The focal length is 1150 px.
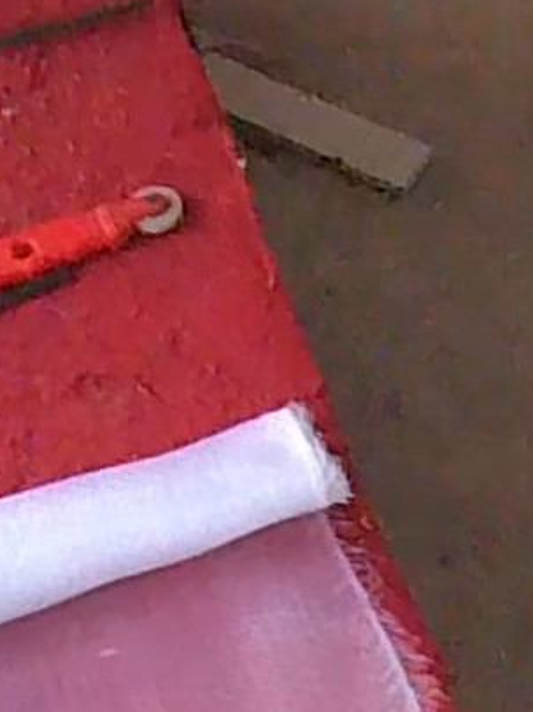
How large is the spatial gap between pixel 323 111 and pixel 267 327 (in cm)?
124.6

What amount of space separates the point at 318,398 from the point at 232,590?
137 millimetres

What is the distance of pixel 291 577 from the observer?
0.583 meters

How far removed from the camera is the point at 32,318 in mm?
692

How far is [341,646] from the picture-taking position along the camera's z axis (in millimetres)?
558

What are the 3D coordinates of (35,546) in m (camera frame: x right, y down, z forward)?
(-0.112, 0.093, 0.566)

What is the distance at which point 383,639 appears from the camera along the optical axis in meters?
0.550

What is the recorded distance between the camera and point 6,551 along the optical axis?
56.4 cm

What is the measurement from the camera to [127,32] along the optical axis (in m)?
0.803

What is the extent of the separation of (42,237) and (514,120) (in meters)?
1.555

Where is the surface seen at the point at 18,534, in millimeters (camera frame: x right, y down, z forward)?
(-121, 87, 566)

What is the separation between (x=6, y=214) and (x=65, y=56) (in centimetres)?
12.6

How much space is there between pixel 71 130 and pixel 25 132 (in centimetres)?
3.1

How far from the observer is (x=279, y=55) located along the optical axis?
213.5 centimetres

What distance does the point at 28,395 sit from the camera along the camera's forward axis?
26.30 inches

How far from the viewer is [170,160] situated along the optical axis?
750 millimetres

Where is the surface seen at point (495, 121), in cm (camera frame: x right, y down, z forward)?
(41.9, -42.8, 210.9)
